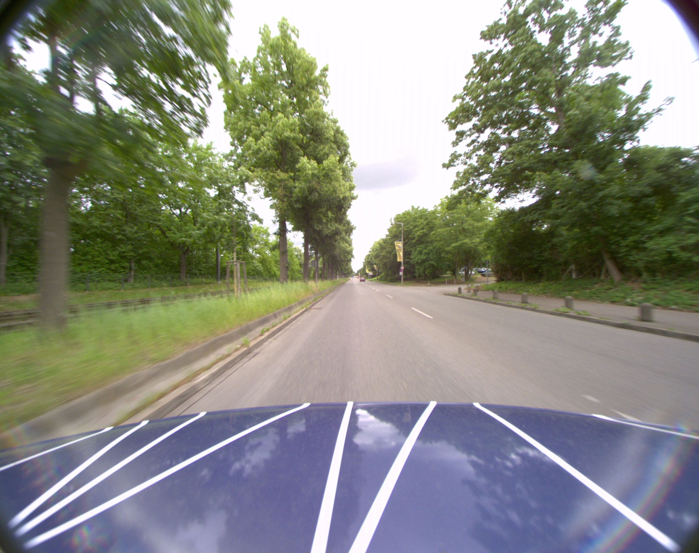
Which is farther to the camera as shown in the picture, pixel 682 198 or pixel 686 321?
pixel 682 198

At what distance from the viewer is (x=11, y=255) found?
13.7 m

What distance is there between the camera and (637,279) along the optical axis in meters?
12.0

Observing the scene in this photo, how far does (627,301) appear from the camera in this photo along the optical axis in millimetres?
10915

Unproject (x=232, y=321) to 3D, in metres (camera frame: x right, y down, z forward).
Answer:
(-3.25, 1.17, 6.72)

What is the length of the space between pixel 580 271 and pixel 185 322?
66.5 feet

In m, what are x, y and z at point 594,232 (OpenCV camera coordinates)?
(11.69, -2.21, 11.76)

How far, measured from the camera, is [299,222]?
22.5 metres

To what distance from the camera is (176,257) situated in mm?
25069

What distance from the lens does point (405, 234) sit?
45687 millimetres

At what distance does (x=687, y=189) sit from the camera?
35.0 feet

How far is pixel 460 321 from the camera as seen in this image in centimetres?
893

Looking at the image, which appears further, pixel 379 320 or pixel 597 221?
pixel 597 221

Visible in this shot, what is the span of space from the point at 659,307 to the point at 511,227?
29.0 ft

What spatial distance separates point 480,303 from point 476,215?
23551 millimetres

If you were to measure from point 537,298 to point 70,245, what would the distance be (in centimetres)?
3176

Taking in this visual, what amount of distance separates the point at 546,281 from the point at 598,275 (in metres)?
3.03

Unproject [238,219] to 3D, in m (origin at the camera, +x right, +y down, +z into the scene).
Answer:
(-4.76, -2.54, 10.39)

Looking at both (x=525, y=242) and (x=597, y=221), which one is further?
(x=525, y=242)

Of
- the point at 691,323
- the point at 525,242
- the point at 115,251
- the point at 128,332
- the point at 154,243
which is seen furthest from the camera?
the point at 154,243

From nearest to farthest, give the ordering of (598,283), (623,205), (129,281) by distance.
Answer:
(623,205), (598,283), (129,281)

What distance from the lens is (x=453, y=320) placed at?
9285 mm

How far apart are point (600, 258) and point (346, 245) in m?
29.2
